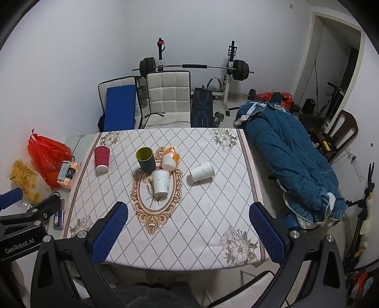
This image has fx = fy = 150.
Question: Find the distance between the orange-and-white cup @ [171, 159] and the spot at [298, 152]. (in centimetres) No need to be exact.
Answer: I'd say 131 cm.

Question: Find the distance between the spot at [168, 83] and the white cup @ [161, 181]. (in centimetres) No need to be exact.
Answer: I'd say 104 cm.

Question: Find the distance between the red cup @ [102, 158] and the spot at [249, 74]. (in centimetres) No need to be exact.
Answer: I'd say 255 cm.

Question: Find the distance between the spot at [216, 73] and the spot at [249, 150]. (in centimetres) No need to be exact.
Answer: I'd say 193 cm.

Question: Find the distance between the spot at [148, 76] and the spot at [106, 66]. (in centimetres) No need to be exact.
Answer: I'd say 58 cm.

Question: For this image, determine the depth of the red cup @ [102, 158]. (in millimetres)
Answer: The depth is 614 mm.

